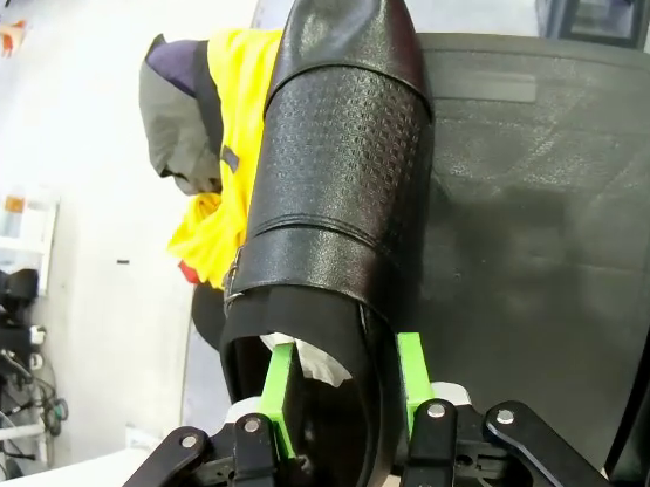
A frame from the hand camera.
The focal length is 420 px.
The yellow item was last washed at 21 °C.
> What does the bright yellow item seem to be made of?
It seems to be made of fabric.
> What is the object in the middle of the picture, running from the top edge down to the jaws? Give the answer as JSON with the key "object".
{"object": "black shoe or boot"}
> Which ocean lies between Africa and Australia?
The Indian Ocean lies between Africa and Australia.
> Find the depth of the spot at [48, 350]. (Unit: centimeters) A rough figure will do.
The depth is 194 cm.
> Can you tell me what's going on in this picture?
A gripper with green-tipped jaws is at the opening of a black shoe or boot, with a crumpled yellow and grey pile to the left and a large dark grey surface to the right.
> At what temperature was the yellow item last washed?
It was last washed at 21 °C.
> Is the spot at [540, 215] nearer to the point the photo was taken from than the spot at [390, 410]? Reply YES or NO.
NO
